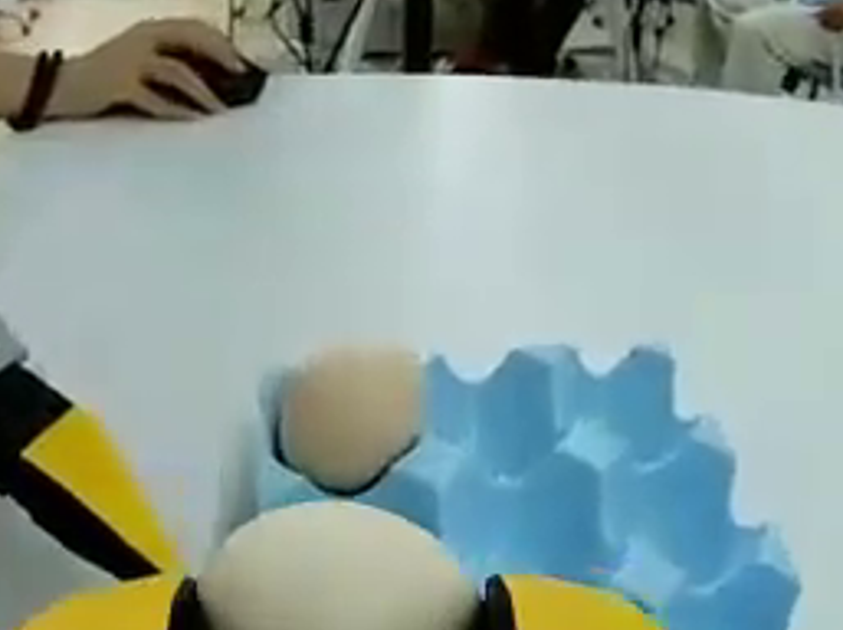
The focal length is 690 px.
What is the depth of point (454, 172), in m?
0.404
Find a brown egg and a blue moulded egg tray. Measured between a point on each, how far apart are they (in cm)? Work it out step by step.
Brown egg: at (352, 398), depth ≈ 19.4 cm
Blue moulded egg tray: at (559, 470), depth ≈ 18.7 cm
Gap in the image plane ≈ 6.4 cm
Depth gap = 19.4 − 18.7 = 0.7 cm
Straight-line distance = √(gap in the image plane² + depth gap²) = √(6.4² + 0.7²) = 6.4 cm
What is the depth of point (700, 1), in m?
1.899
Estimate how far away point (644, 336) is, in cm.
28.5
